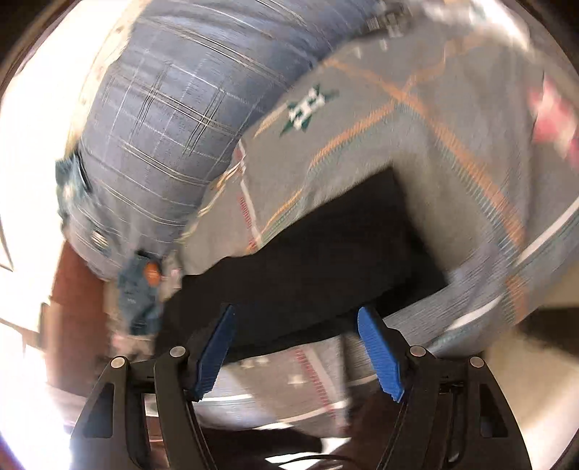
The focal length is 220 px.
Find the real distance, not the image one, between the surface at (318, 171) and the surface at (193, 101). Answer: 37.6 centimeters
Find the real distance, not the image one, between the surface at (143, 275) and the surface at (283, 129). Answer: 67.5 centimeters
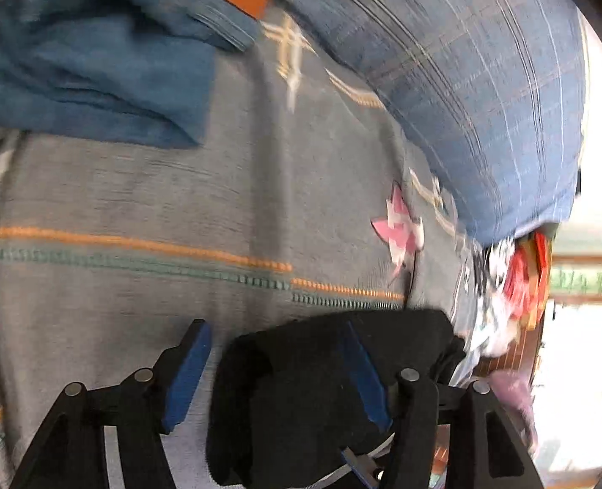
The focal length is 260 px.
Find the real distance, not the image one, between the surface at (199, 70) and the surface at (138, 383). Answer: 14.5 centimeters
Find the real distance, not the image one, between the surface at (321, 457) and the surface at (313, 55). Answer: 31.9 centimeters
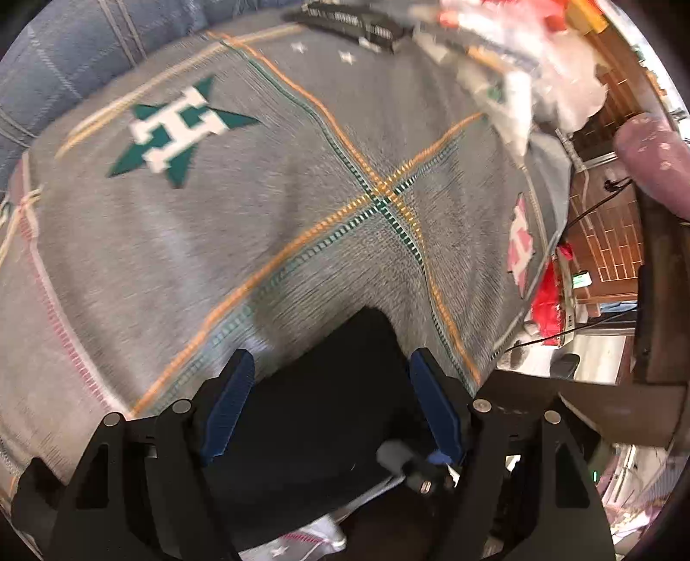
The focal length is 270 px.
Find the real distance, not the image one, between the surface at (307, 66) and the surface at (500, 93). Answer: 23.4 centimeters
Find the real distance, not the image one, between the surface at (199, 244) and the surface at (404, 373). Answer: 16.1 centimeters
